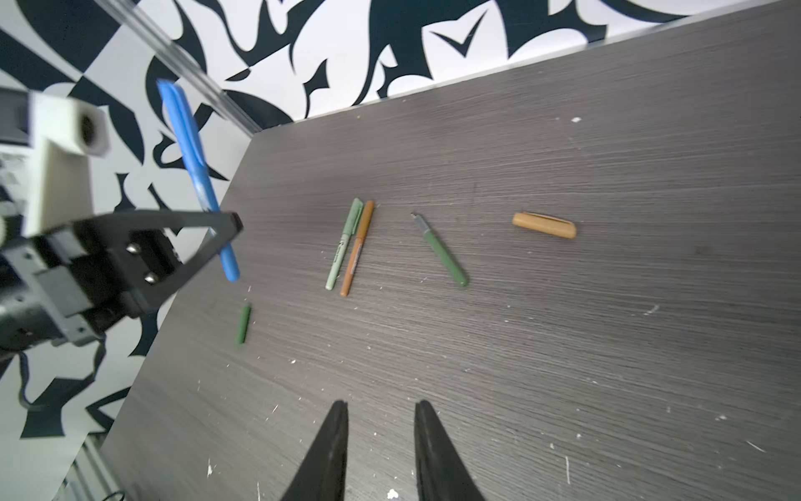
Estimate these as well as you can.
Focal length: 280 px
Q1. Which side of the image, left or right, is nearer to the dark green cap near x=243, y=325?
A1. left

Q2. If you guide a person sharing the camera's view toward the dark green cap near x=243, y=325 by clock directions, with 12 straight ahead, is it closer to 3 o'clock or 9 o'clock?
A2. 9 o'clock

